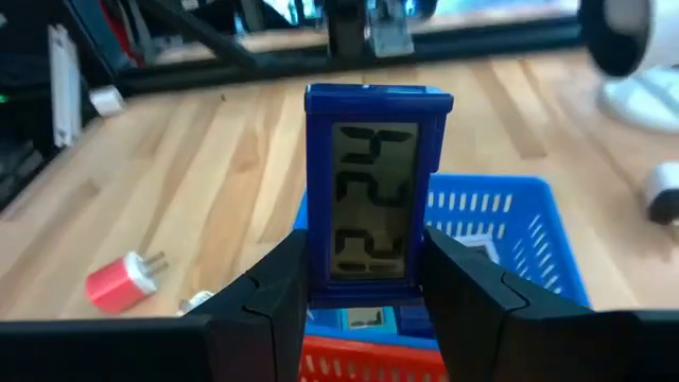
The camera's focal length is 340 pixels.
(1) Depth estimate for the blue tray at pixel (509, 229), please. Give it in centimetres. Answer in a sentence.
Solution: The blue tray at pixel (509, 229) is at a depth of 23.3 centimetres.
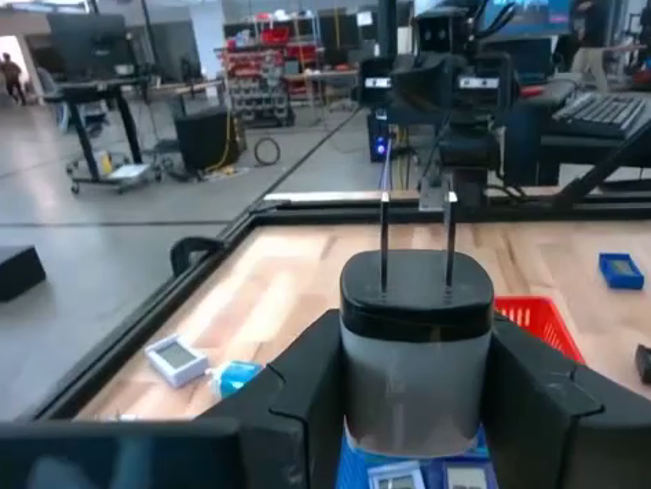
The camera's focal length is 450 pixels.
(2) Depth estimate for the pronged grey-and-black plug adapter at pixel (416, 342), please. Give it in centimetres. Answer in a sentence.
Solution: The pronged grey-and-black plug adapter at pixel (416, 342) is at a depth of 7.8 centimetres.
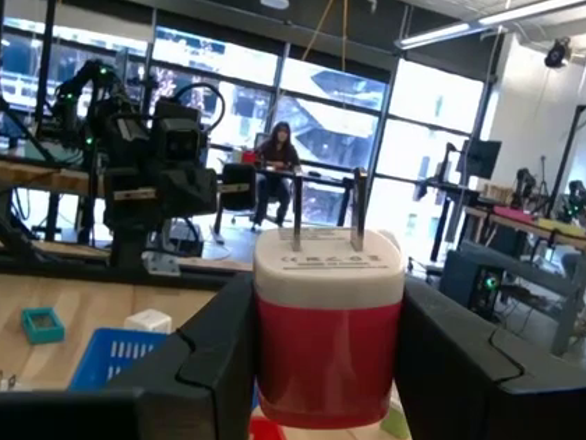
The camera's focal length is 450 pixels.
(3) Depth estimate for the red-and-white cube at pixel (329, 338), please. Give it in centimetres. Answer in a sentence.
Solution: The red-and-white cube at pixel (329, 338) is at a depth of 8.9 centimetres.
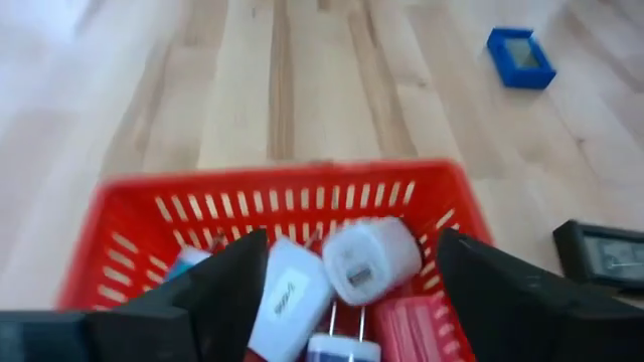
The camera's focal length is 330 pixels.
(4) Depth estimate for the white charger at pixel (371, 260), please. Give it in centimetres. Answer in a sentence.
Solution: The white charger at pixel (371, 260) is at a depth of 12.9 centimetres.
